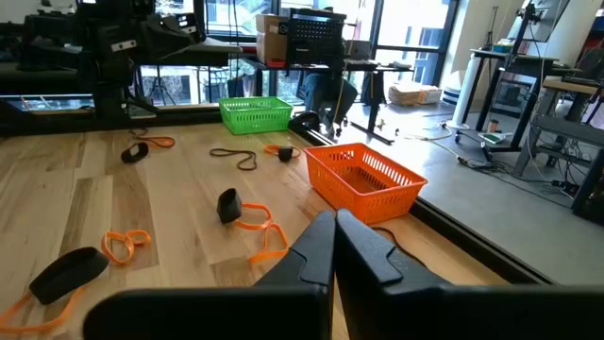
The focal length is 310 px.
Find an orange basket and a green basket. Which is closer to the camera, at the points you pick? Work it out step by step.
Orange basket: pixel (365, 184), depth ≈ 48.6 cm
Green basket: pixel (252, 114), depth ≈ 65.2 cm
Compare the depths: 48.6 < 65.2
Closer: orange basket
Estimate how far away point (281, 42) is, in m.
2.357
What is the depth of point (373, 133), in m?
3.474
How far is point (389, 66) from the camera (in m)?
3.054
